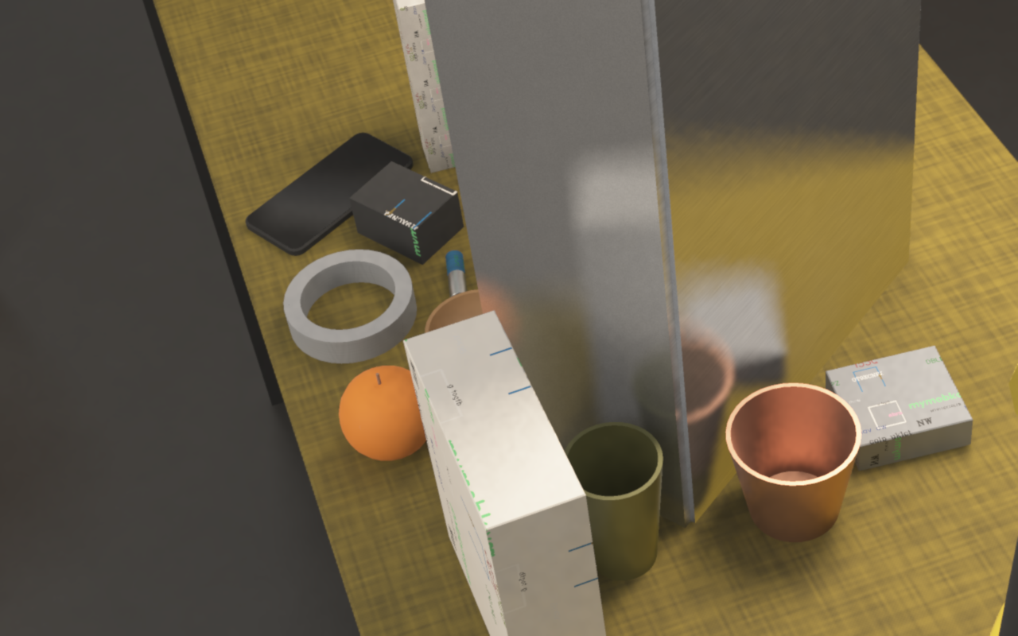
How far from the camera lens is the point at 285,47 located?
5.702 feet

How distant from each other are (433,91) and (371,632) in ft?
1.58

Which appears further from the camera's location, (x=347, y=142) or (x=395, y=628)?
(x=347, y=142)

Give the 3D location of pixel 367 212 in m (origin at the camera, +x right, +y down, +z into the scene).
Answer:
(-0.115, -0.086, 1.513)

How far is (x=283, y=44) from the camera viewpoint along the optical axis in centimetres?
174.2

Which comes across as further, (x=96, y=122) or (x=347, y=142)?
(x=96, y=122)

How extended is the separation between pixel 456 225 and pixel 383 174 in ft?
0.24

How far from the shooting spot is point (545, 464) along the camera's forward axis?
1.08m

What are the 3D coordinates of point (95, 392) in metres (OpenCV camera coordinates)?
(-0.542, 0.097, 2.429)

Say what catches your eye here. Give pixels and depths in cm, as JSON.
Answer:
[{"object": "cup", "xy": [624, 517], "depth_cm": 120.7}, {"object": "box", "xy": [406, 212], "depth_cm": 149.5}]

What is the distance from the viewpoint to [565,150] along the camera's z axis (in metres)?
1.10

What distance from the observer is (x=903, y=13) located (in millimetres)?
1252

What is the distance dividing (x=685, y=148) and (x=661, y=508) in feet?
1.06

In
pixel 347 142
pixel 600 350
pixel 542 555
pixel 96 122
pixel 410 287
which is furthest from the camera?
pixel 96 122

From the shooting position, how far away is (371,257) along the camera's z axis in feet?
4.88

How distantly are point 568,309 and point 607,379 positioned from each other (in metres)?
0.06

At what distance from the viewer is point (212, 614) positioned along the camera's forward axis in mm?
2155

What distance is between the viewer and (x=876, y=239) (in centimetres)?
137.3
